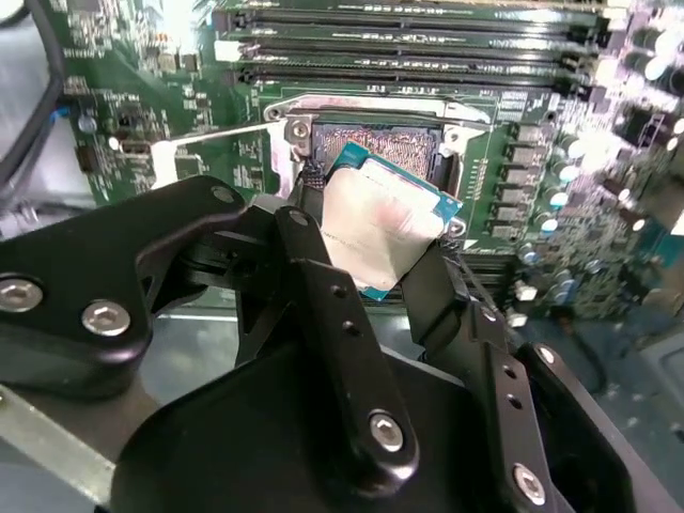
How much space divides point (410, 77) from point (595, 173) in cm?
10.5

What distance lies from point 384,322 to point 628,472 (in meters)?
0.179

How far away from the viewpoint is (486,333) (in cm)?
10.8

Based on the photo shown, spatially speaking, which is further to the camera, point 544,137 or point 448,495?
point 544,137

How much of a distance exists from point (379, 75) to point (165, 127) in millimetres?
102

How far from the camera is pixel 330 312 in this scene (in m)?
0.078

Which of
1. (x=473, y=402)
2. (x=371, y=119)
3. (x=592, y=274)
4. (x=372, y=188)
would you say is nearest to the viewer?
(x=473, y=402)

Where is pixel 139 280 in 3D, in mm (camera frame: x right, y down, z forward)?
(-33, 4, 70)

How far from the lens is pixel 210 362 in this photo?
0.746ft

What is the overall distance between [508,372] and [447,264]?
51 millimetres

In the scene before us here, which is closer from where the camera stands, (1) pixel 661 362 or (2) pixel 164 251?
(2) pixel 164 251

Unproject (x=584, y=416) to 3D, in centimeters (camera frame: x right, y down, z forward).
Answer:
(5.4, 3.6, 9.3)

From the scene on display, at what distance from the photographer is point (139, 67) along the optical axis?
7.19 inches

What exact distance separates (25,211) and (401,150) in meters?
0.211

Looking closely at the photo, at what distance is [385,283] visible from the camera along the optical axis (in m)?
0.162

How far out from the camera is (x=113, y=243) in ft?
0.243

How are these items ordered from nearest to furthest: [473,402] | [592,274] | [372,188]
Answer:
[473,402], [372,188], [592,274]

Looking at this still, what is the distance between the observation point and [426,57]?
176mm

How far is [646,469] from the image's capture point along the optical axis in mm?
84

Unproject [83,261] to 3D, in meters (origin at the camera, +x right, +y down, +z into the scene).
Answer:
(-0.041, 0.001, 0.068)

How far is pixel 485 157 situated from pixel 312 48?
94 millimetres

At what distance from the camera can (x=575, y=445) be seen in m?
0.092

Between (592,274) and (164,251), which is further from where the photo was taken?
(592,274)
